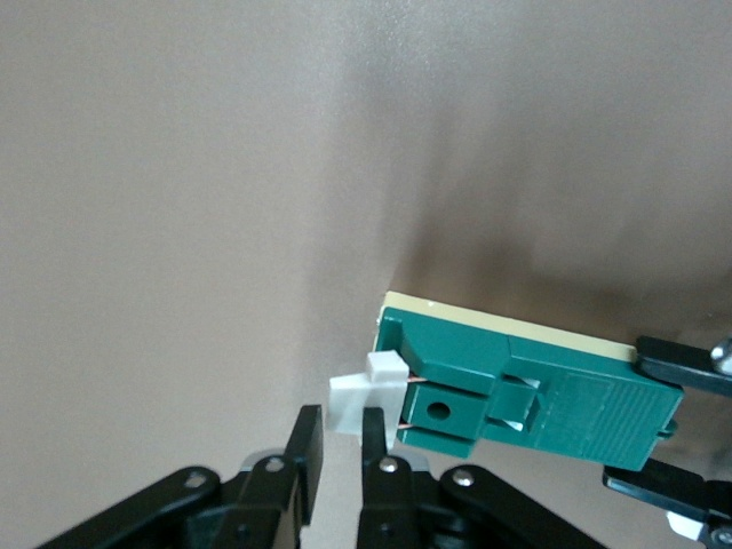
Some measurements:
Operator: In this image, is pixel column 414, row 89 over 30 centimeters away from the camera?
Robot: nope
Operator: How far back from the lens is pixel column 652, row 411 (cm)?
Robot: It's roughly 16.6 centimeters from the lens.
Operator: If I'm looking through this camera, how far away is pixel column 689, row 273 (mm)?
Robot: Depth: 175 millimeters.
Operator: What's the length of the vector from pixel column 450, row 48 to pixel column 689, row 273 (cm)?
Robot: Close to 12.9 centimeters.
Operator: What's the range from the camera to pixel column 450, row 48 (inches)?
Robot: 6.3 inches, roughly.
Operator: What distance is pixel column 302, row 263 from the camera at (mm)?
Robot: Roughly 201 millimeters from the viewpoint.
